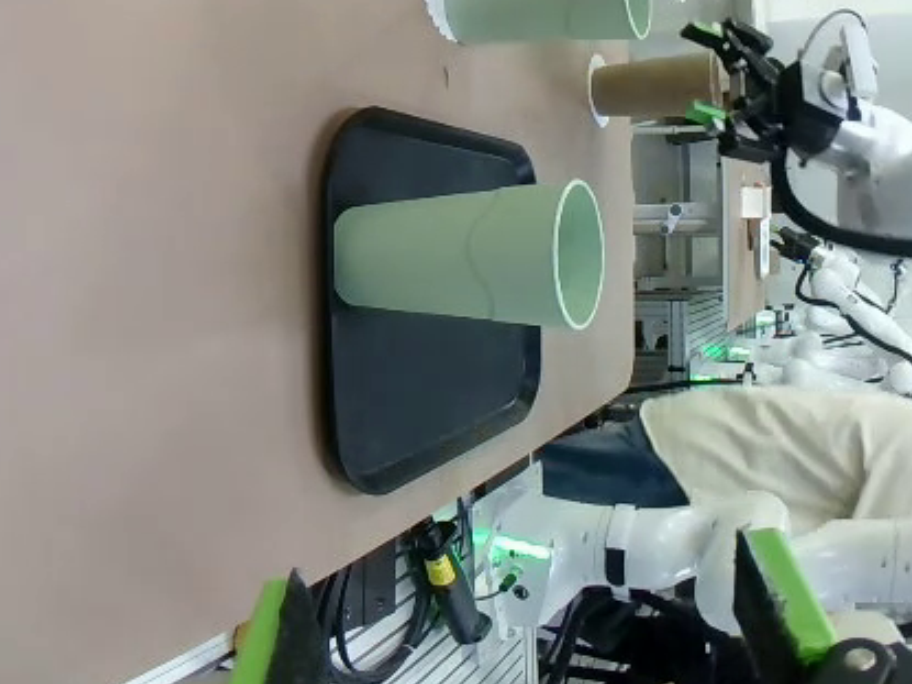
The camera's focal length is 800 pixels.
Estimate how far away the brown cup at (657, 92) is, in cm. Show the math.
Real span ~ 7.6 cm
Edges: (653, 59), (661, 118)
Span in pixels = sqrt((661 - 653)**2 + (118 - 59)**2) = 60 px
Depth = focal length * real span / span in pixels = 800 * 7.6 / 60 = 101.3 cm
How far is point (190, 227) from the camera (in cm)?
38.3
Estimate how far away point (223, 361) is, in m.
0.409
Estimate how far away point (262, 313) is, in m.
0.439
